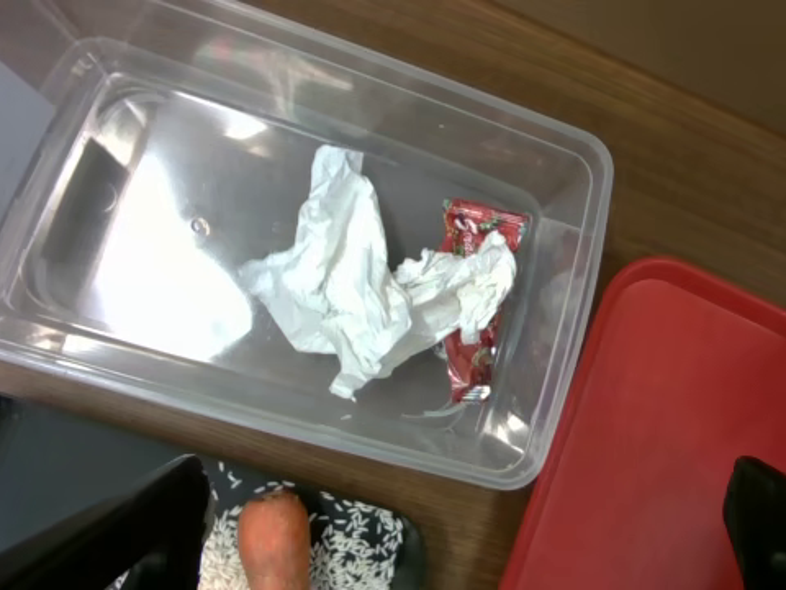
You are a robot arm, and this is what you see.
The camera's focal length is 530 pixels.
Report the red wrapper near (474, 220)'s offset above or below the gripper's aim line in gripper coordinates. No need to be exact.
Down 4 centimeters.
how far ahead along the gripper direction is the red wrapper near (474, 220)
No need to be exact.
26 centimeters.
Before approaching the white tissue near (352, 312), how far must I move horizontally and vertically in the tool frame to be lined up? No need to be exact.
Left 7 centimeters, down 7 centimeters.
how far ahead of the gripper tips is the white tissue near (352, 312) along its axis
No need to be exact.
20 centimeters.
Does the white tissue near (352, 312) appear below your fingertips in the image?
No.
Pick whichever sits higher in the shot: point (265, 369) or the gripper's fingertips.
Point (265, 369).
